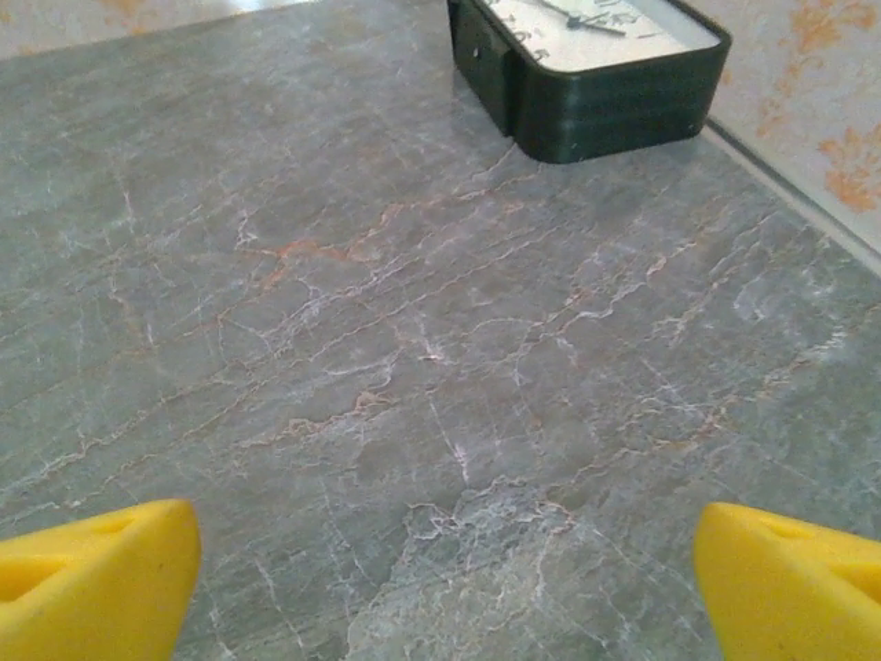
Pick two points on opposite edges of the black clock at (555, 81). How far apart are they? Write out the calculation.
True size ≈ 12.4 cm
Edges: (468, 81), (717, 81)
Apparent size = 717 - 468 = 249 px
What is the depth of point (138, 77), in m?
0.325
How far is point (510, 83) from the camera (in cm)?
25.3
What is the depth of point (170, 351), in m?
0.192
